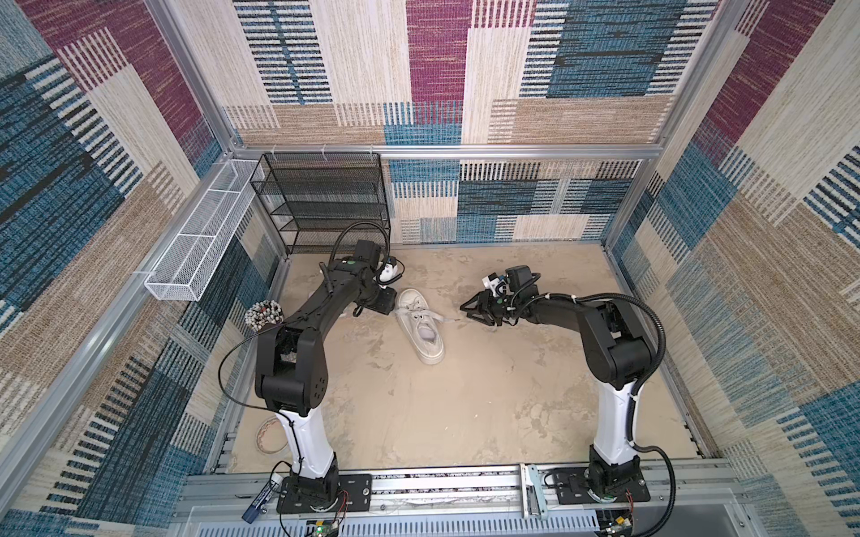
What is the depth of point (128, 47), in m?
0.642
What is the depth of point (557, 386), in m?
0.903
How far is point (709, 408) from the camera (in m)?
0.838
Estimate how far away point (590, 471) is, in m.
0.685
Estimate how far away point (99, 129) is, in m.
0.581
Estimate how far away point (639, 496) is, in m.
0.737
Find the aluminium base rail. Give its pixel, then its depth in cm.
(714, 501), 73.4 cm
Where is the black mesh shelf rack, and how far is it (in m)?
(319, 203), 1.119 m
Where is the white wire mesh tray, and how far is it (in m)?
(197, 250), 0.750 m
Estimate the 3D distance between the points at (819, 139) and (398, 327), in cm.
95.2
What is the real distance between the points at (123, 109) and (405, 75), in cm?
56.5
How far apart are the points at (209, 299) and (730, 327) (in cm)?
124.0
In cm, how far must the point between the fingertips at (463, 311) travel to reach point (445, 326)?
8.0
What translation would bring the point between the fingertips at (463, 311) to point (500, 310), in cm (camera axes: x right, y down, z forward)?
8.9, -1.0, -8.8
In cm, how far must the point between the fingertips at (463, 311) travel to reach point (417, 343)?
16.5
